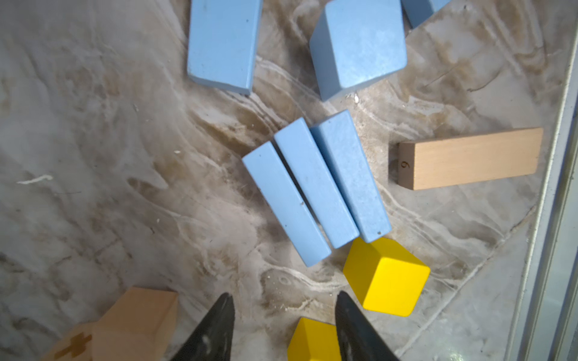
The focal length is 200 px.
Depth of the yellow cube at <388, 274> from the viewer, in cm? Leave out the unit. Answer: 10.3
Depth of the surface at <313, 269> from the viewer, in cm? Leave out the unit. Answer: 13.3
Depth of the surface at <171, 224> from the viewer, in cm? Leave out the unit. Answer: 11.9
